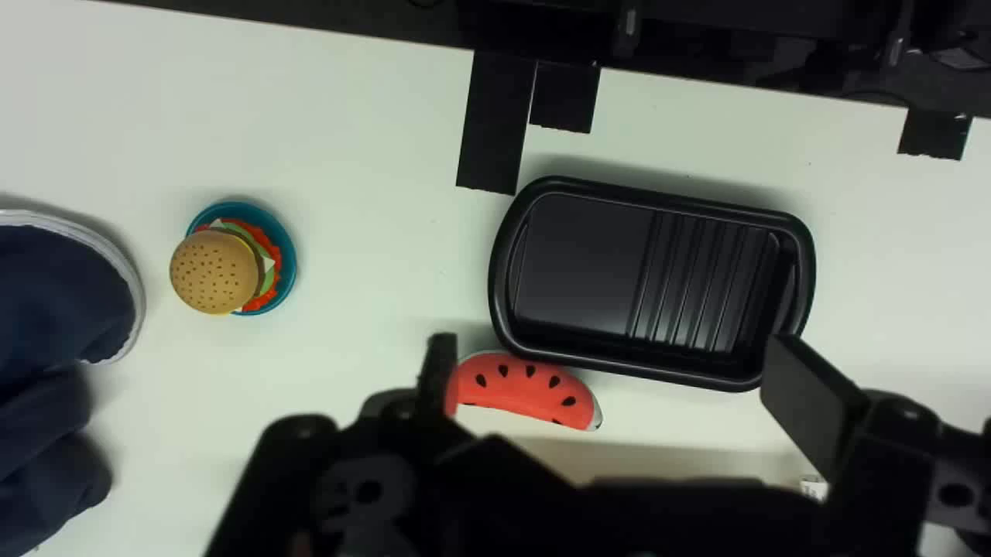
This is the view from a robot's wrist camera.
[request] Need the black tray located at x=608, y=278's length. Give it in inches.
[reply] 10 in
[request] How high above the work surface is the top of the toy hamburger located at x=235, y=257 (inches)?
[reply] 3 in
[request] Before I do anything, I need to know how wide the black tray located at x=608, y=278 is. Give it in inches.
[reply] 6 in
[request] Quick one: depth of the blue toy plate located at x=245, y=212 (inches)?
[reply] 19 in
